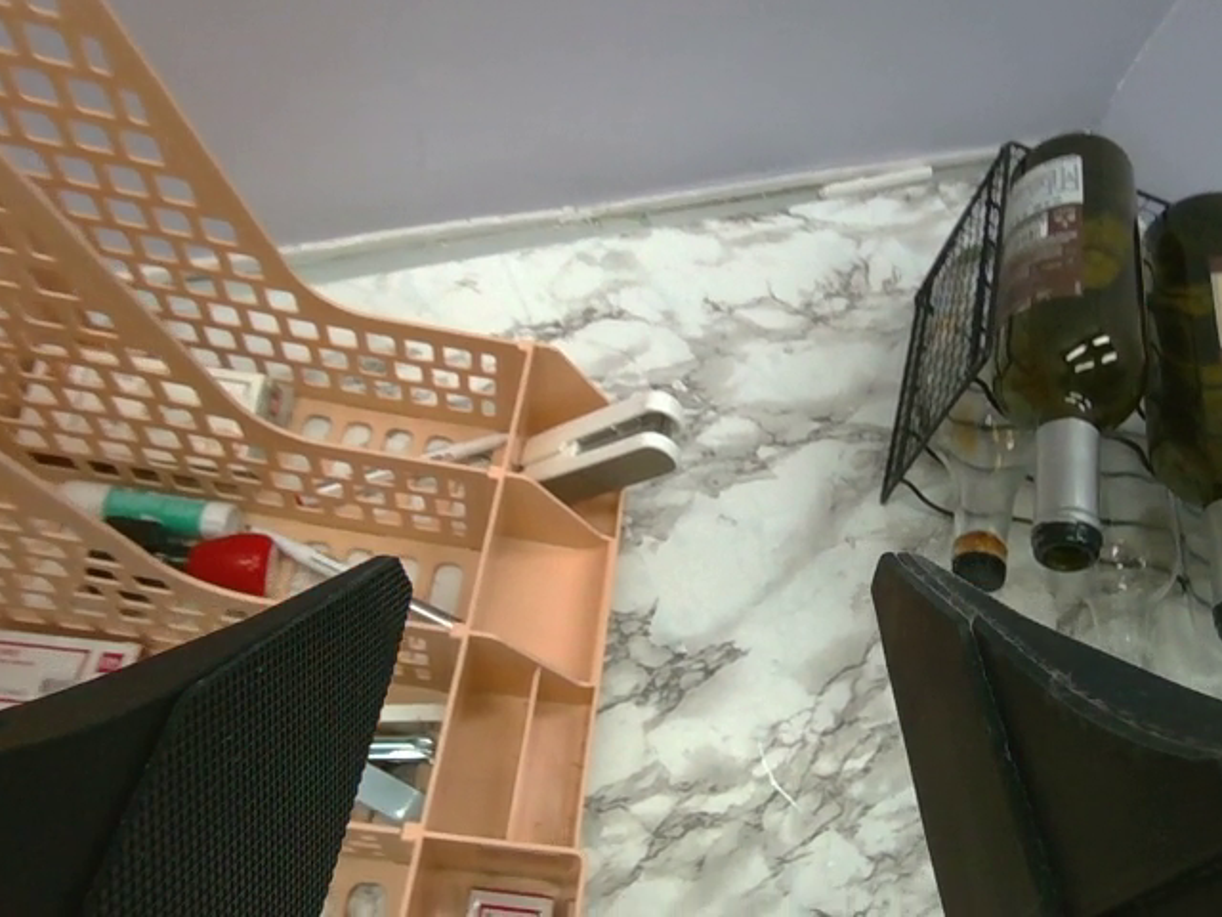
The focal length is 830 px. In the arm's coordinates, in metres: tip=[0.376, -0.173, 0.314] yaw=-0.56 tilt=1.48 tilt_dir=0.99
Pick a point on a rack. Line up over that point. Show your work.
Rack: at (50, 335)
Going straight down, the gripper lands at: (536, 863)
Gap right in the picture ≈ -0.224 m
Gap up in the picture ≈ 0.173 m
Picture right, in the arm's axes = (cos(yaw), sin(yaw)) = (cos(-0.56), sin(-0.56)) = (0.847, -0.531)
Picture up, in the arm's axes = (-sin(yaw), cos(yaw)) = (0.531, 0.847)
Move = gap right × picture right + gap up × picture up = -0.224 × (0.847, -0.531) + 0.173 × (0.531, 0.847) = (-0.098, 0.265) m
Target = tip + move = (0.376, -0.173) + (-0.098, 0.265) = (0.278, 0.092) m
Length of the move = √((-0.098)² + 0.265²) = 0.283 m
Lined up to begin with (within 0.02 m)? 0.283 ≥ 0.02, so no
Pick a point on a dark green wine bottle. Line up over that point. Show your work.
Dark green wine bottle: at (1068, 354)
Going straight down, the gripper lands at: (536, 863)
Gap right in the picture ≈ 0.226 m
Gap up in the picture ≈ 0.201 m
Picture right, in the arm's axes = (cos(yaw), sin(yaw)) = (cos(-0.56), sin(-0.56)) = (0.847, -0.531)
Picture up, in the arm's axes = (-sin(yaw), cos(yaw)) = (0.531, 0.847)
Move = gap right × picture right + gap up × picture up = 0.226 × (0.847, -0.531) + 0.201 × (0.531, 0.847) = (0.298, 0.050) m
Target = tip + move = (0.376, -0.173) + (0.298, 0.050) = (0.674, -0.123) m
Length of the move = √(0.298² + 0.050²) = 0.302 m
Lined up to begin with (within 0.02 m)? 0.302 ≥ 0.02, so no
